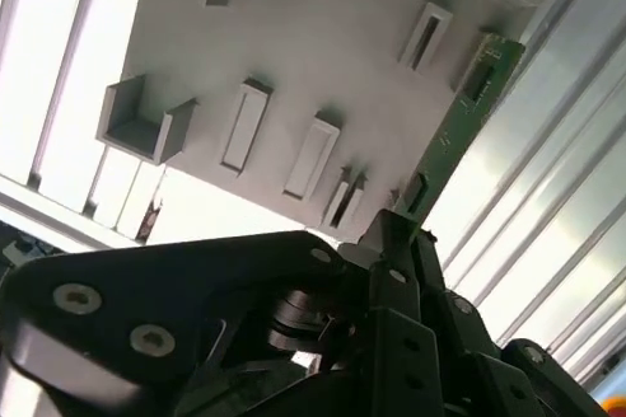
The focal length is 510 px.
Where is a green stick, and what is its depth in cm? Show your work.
Location: (468, 106)
Edge pixels: (410, 217), (507, 39)
Size in pixels = √((507 - 410)² + (217 - 39)²) = 203 px
Actual size ≈ 6.2 cm
Distance from the camera = focal length × actual size / size in pixels = 510 × 6.2 / 203 = 15.6 cm
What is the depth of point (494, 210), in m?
0.351
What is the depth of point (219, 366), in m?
0.100
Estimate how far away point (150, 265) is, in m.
0.088
